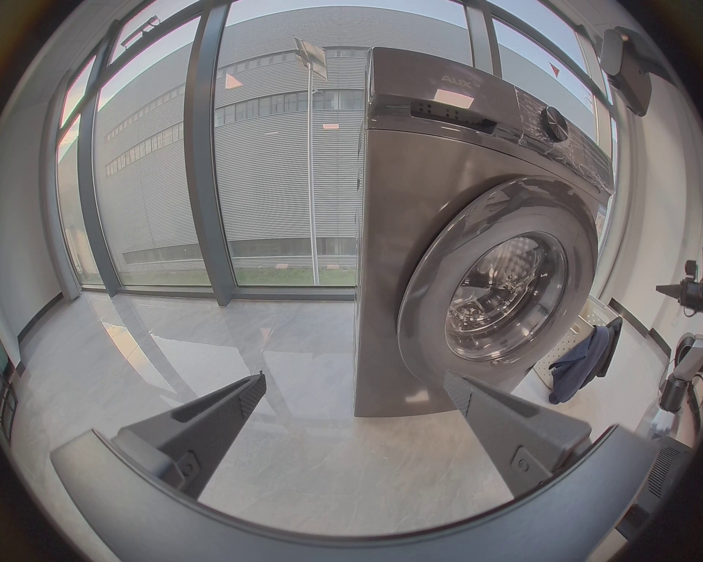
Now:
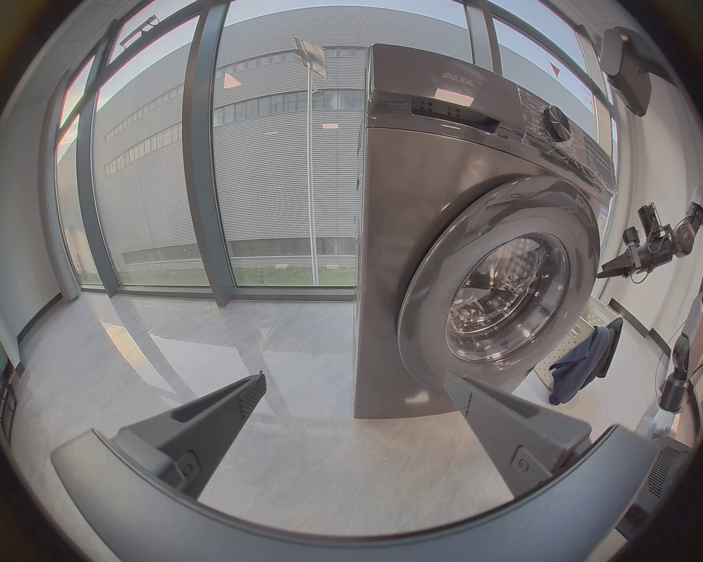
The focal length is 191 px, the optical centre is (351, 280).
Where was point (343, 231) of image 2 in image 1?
[344, 231]
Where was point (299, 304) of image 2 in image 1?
[300, 303]
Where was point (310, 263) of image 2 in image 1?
[310, 263]
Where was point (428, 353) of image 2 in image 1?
[427, 351]
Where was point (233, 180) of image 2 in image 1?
[234, 180]
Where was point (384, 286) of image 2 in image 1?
[384, 285]
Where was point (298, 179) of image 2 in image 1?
[301, 179]
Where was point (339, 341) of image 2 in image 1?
[339, 341]
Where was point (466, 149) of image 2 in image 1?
[464, 150]
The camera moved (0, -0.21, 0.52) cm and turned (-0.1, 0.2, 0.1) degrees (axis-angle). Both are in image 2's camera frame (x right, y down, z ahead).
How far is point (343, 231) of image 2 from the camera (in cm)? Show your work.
Match in image 1: (344, 231)
Lens distortion: small
Without the rotation = (344, 231) rotated by (0.1, -0.2, -0.1) degrees = (343, 231)
Disparity in x = 343 - 343 = 0 px, too small to triangulate
Estimated depth: about 100.9 cm
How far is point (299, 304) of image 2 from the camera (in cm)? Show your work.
Match in image 1: (300, 303)
Lens distortion: small
Without the rotation = (300, 303) rotated by (0.1, -0.2, -0.1) degrees = (299, 303)
Disparity in y = 303 - 304 = -1 px, too small to triangulate
Estimated depth: about 109.7 cm
